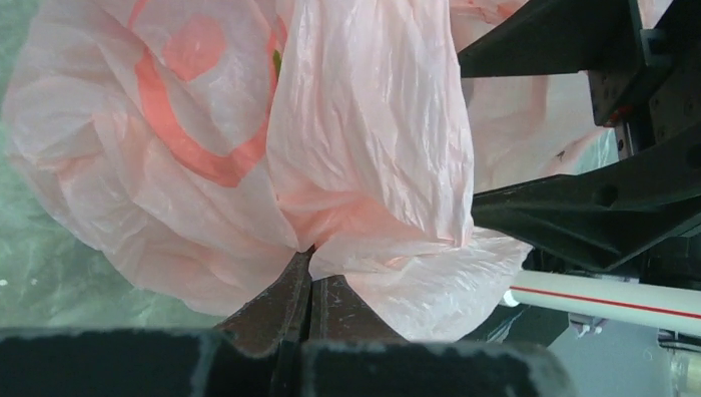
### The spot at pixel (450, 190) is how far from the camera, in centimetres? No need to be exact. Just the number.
13

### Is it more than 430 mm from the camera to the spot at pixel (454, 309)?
No

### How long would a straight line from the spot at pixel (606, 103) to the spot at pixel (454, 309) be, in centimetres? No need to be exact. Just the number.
13

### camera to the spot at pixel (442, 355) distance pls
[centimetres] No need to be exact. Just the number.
3

